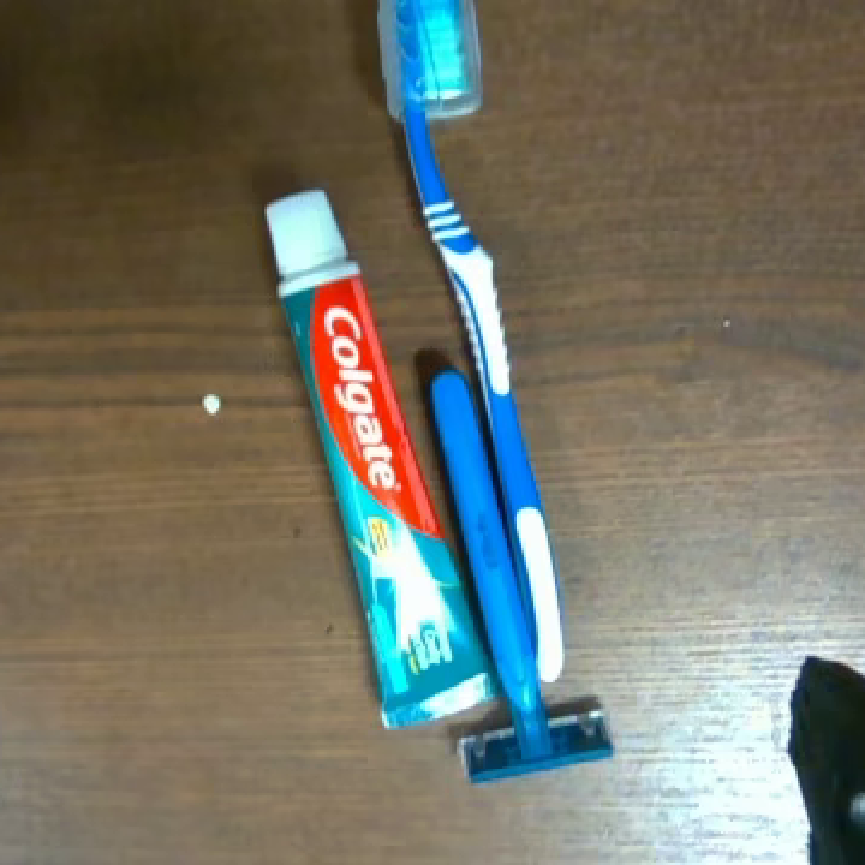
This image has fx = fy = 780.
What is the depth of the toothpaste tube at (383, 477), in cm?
20.7
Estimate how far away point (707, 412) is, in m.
0.21
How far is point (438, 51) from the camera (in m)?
0.19
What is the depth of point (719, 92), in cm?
19.9
